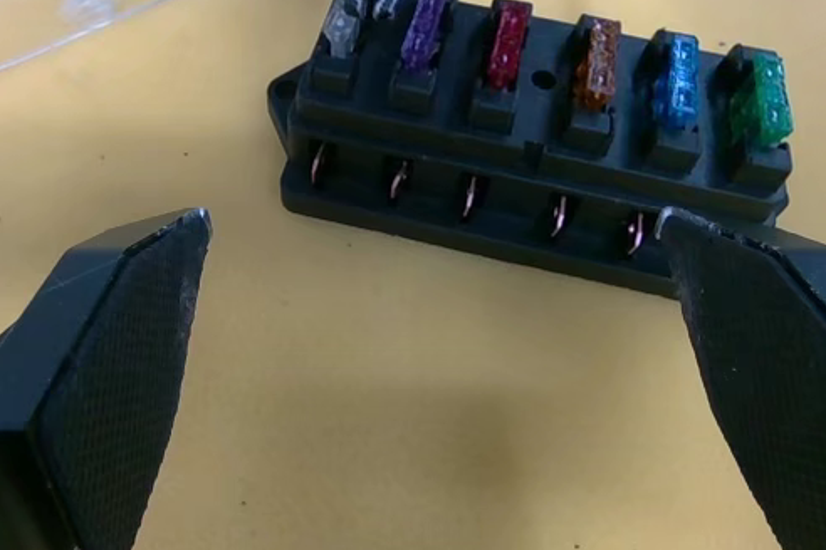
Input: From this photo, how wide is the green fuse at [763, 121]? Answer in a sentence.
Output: It measures about 10 mm.
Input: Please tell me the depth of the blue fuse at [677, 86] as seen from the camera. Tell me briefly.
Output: 121 mm.
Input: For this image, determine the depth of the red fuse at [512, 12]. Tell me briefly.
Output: 129 mm, roughly.
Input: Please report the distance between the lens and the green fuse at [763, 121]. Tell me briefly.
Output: Looks like 116 mm.
